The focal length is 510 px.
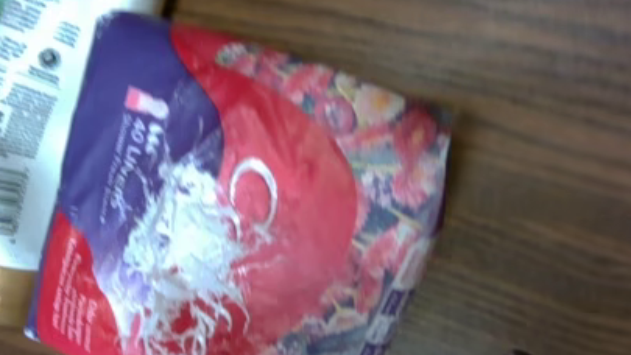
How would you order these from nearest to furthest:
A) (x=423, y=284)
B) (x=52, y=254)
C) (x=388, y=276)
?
(x=388, y=276)
(x=52, y=254)
(x=423, y=284)

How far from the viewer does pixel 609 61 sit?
16.8 centimetres

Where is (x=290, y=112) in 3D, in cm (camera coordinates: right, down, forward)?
(-0.7, -1.8, 14.0)

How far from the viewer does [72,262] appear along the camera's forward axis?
0.542 ft

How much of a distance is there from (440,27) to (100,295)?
0.147m

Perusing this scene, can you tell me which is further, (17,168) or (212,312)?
(17,168)

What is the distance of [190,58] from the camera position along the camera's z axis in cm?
14.9

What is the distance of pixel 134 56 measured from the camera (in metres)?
0.152

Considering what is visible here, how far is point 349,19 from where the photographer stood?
0.187m

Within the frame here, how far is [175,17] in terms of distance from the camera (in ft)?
0.676

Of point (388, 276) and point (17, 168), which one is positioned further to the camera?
point (17, 168)

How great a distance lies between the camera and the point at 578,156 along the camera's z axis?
6.82 inches

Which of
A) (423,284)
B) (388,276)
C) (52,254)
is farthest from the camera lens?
(423,284)

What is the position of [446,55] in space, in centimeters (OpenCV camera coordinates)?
(4.3, -4.1, 18.0)

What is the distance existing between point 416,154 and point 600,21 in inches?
3.16

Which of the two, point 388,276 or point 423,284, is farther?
point 423,284

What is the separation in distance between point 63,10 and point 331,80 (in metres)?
0.109

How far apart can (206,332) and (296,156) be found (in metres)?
0.063

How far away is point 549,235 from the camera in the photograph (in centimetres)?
17.9

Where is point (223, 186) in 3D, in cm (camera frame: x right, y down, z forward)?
(-2.7, 0.2, 14.3)

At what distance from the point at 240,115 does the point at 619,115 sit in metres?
0.117

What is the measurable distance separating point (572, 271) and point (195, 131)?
131mm

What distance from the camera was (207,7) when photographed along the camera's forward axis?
201 mm
